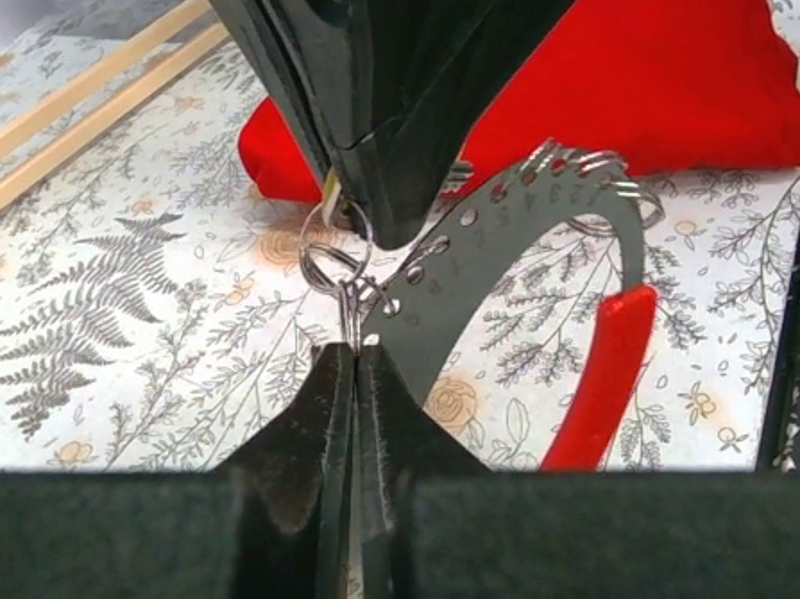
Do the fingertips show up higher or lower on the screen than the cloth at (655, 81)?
In the 2D image, the fingertips appear lower than the cloth at (655, 81).
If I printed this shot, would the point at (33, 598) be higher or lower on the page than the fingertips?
The point at (33, 598) is lower in the shot.
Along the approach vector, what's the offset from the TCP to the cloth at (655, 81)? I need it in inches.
8.4 inches in the pointing direction.
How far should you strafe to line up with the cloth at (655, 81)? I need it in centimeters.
13.5 centimeters right, more or less.
